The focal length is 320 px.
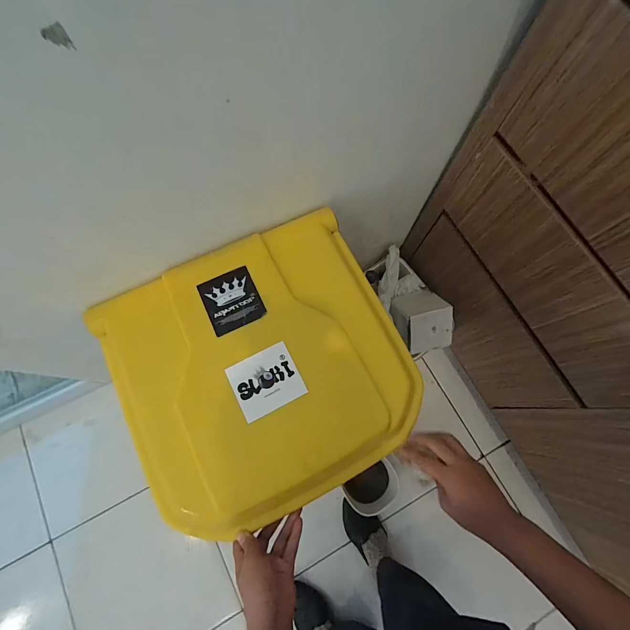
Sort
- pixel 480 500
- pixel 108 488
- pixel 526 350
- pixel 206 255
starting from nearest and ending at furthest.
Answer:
1. pixel 480 500
2. pixel 206 255
3. pixel 526 350
4. pixel 108 488

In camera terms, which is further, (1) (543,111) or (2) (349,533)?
(2) (349,533)

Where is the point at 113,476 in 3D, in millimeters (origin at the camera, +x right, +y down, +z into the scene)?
(-617, 494, 978)

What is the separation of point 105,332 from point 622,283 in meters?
0.751

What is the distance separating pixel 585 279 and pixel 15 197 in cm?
95.7

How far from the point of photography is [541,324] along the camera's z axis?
607 mm

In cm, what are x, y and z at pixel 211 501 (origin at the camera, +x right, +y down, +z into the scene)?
(-13.2, 23.7, 40.5)

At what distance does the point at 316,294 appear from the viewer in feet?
1.590

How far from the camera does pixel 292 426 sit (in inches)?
16.92

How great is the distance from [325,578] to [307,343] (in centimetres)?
80.3

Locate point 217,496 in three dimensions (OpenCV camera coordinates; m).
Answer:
(-0.124, 0.231, 0.406)

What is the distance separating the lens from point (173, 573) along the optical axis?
0.947 metres

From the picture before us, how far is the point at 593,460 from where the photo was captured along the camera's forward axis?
679mm

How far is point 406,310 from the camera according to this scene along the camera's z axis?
0.812 m

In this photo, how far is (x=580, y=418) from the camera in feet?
2.124

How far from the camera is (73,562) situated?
87.9 centimetres

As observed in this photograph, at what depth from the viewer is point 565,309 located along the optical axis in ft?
1.811

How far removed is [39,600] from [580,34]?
173.5 cm

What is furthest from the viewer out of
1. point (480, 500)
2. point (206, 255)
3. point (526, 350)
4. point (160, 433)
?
point (526, 350)

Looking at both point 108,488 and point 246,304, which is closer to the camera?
point 246,304

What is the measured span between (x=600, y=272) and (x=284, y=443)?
1.673 ft

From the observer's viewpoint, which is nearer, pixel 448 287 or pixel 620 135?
pixel 620 135
